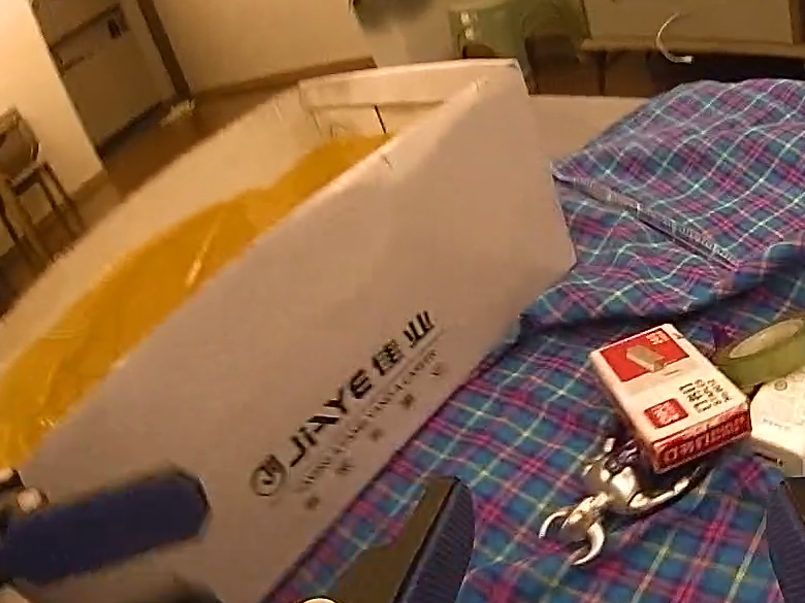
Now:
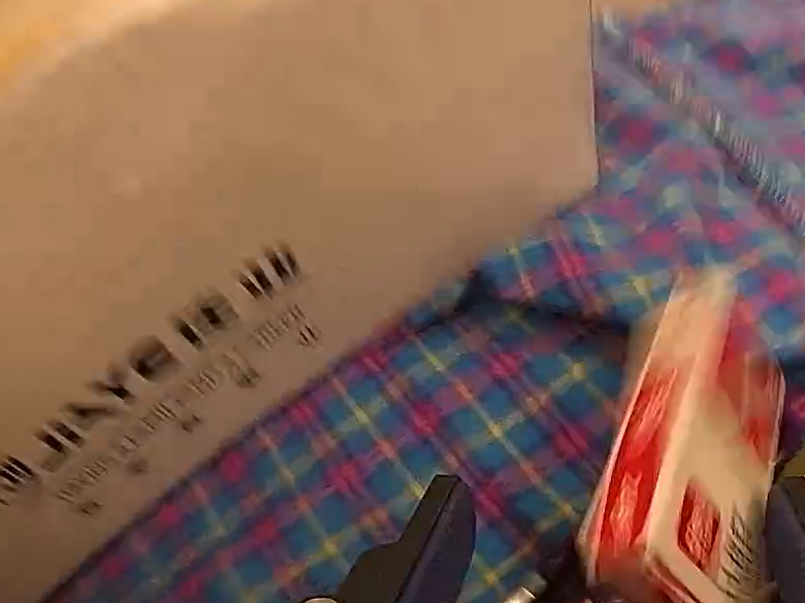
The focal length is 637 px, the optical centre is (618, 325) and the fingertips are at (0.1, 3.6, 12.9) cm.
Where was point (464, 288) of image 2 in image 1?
[520, 327]
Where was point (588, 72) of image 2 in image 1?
[556, 197]
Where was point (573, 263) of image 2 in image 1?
[578, 294]
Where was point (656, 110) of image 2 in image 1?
[599, 209]
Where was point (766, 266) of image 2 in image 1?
[686, 267]
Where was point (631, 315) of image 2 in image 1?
[620, 312]
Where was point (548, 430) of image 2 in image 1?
[590, 383]
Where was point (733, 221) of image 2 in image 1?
[662, 252]
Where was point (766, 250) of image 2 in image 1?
[685, 261]
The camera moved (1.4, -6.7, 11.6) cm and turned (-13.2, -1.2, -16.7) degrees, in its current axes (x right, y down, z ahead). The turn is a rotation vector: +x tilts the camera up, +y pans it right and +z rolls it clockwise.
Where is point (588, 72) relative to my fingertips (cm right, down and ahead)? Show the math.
Same point in image 1: (556, 197)
Lens distortion: too large to triangulate
Depth by eye ~ 17.8 cm
Right of the camera ~ -0.9 cm
Down from the camera ~ -7.5 cm
From the fingertips = (right, down, depth) - fingertips = (-0.9, -7.5, 17.8) - (0.1, 3.6, 12.9) = (-1.0, -11.1, 4.9) cm
Would closing now pinch that exact spot? no
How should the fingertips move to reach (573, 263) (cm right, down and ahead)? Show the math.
Same point in image 1: (578, 294)
Lens distortion: small
Corrected for the turn = (578, 294) rotated by (13.2, 1.2, 16.7) degrees = (623, 136)
Shift in y = 136 - 263 = -127 px
Pixels from centre = 136 - 325 = -189 px
Depth = (focal length * move down - pixels from centre * move ahead) / shift = (637 * (-6.7) - (-189) * 11.6) / (-127) = (-4267.9 - (-2192.4)) / (-127) = -2075.5 / (-127) = 16.3 cm
Right of the camera = (x - centre x) * depth / focal length = (573 - 618) * 16.3 / 637 = -1.2 cm
Down from the camera = (y - centre y) * depth / focal length = (263 - 325) * 16.3 / 637 = -1.6 cm
From the fingertips = (right, down, depth) - fingertips = (-1.2, -1.6, 16.3) - (0.1, 3.6, 12.9) = (-1.3, -5.2, 3.4) cm
Would closing now pinch that exact spot? no
